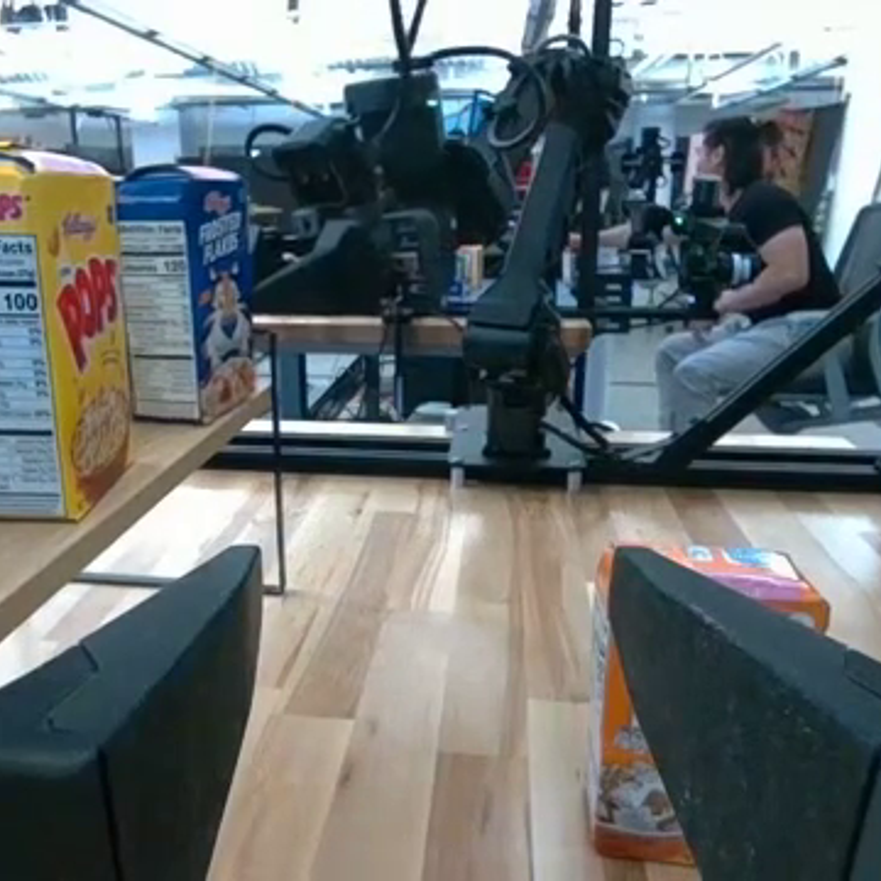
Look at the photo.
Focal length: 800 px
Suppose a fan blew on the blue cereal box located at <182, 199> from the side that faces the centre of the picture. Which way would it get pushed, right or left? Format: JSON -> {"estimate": "left"}
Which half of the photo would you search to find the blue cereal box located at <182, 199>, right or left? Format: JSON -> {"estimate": "left"}
